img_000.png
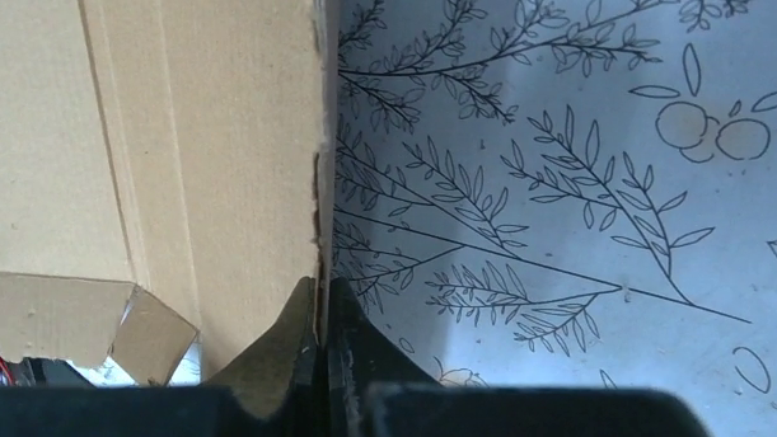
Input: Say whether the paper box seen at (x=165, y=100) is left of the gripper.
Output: yes
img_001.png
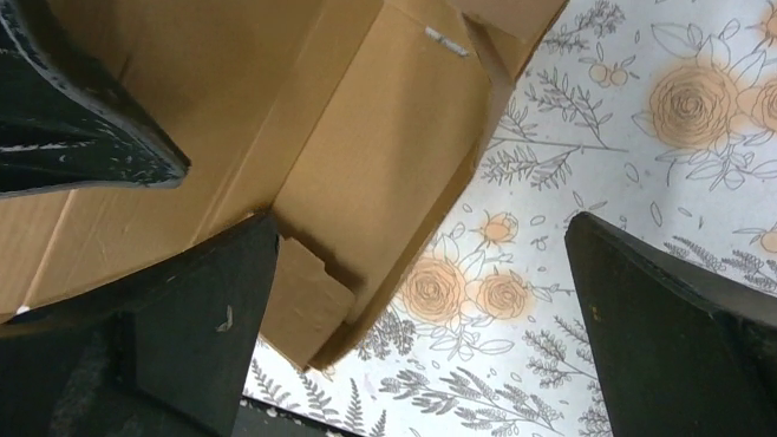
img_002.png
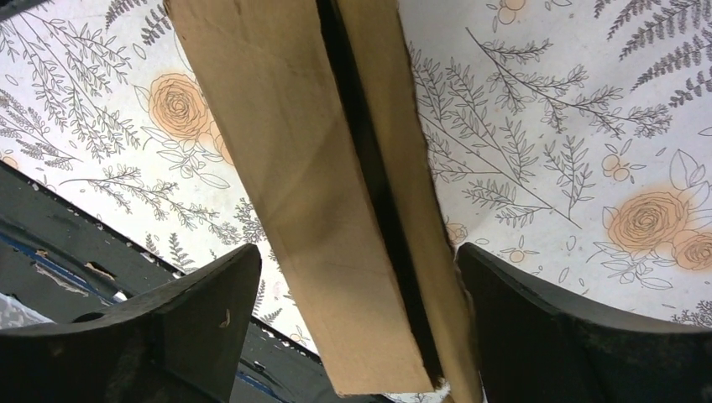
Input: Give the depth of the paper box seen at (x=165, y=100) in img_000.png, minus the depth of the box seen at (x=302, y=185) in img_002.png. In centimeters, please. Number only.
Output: 5.2
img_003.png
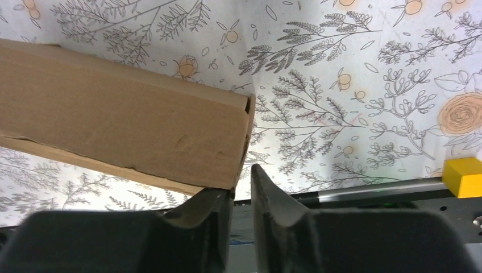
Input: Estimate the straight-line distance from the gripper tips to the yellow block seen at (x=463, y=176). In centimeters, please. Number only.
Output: 20.0
